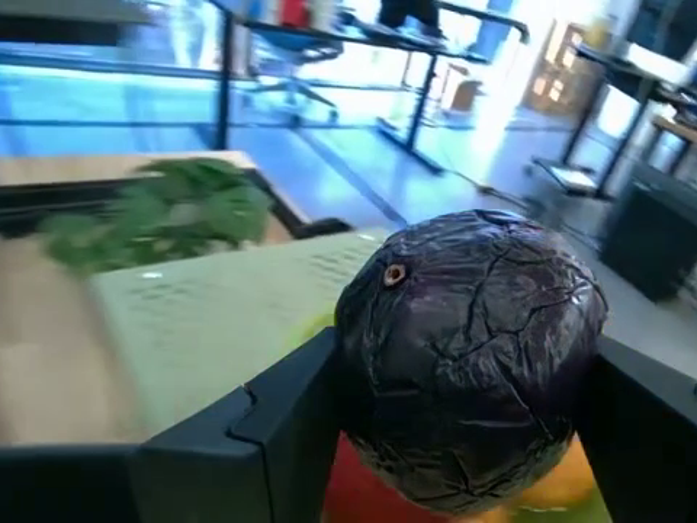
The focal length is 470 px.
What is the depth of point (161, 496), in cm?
3.9
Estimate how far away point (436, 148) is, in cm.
376.2
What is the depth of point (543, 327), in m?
0.082
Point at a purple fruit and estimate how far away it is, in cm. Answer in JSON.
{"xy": [468, 356], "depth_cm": 7.9}
